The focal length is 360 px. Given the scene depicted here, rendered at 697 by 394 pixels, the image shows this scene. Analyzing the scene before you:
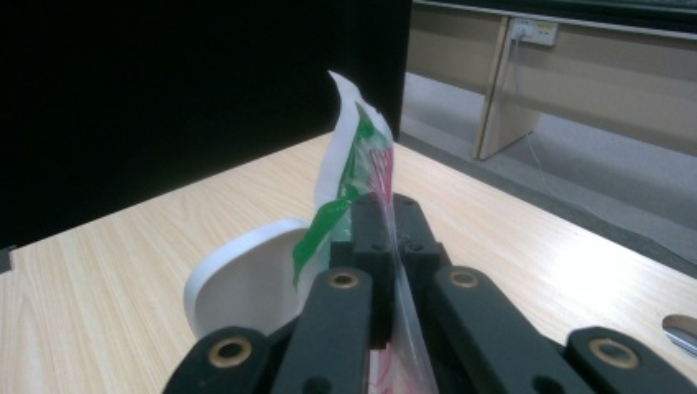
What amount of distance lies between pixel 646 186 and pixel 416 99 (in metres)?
1.52

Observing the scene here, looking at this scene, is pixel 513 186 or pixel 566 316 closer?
pixel 566 316

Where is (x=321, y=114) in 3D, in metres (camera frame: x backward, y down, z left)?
(-1.261, -0.293, 0.094)

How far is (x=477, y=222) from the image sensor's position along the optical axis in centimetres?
45.0

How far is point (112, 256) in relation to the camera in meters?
0.40

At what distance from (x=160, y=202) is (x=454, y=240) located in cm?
38.8

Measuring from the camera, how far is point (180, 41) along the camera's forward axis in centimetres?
83.4

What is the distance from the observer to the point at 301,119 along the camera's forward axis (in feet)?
3.94

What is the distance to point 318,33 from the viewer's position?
44.91 inches

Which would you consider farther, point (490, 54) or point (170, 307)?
point (490, 54)

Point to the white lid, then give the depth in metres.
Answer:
(249, 284), 0.165 metres

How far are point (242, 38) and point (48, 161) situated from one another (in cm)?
53.3

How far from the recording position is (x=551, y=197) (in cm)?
167.3

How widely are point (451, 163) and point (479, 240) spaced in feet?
5.20

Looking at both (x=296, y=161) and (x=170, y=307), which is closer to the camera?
(x=170, y=307)

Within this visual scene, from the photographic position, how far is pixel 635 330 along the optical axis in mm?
324

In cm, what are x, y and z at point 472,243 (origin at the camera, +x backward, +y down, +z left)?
(-41.9, 5.5, -14.6)

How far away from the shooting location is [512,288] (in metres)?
0.36
